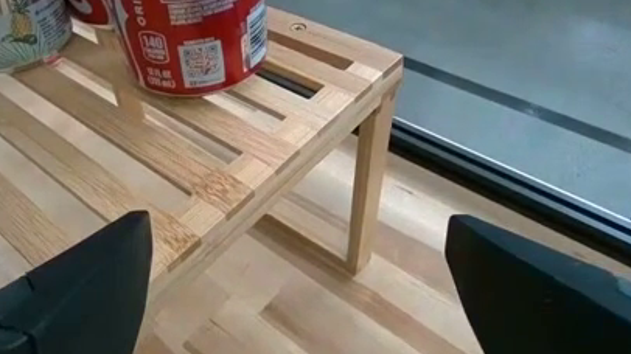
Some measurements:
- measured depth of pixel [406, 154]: 43.2 centimeters
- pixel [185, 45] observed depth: 19.0 centimeters
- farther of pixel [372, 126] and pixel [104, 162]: Pixel [372, 126]
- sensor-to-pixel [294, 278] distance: 35.1 centimeters
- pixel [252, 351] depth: 31.4 centimeters
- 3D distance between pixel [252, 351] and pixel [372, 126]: 15.8 centimeters
